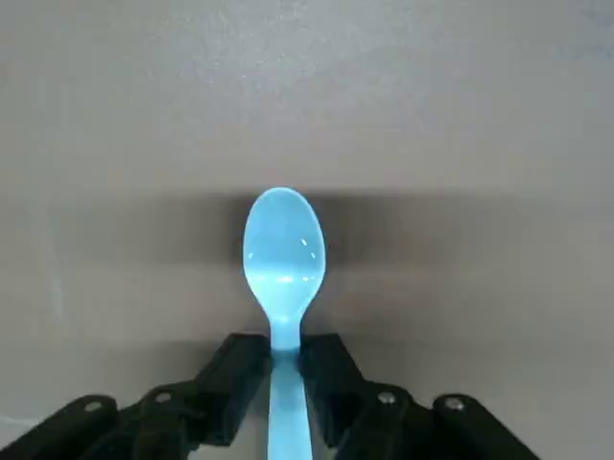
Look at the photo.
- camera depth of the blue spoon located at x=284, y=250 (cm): 14
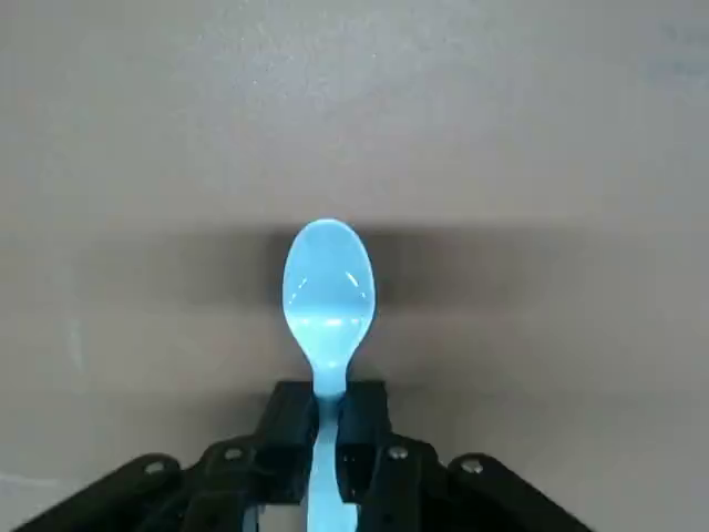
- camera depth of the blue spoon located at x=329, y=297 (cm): 14
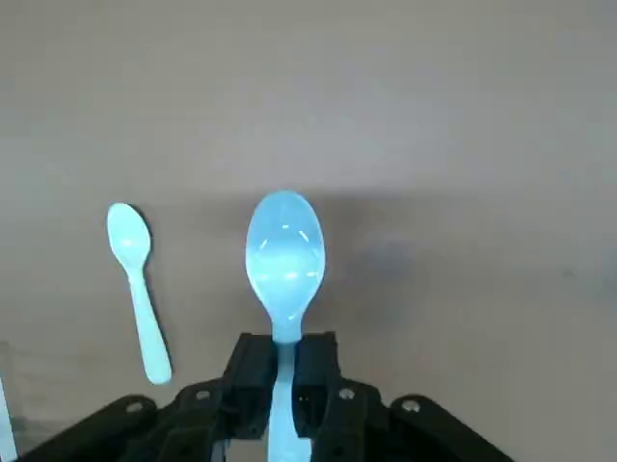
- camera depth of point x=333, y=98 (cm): 29
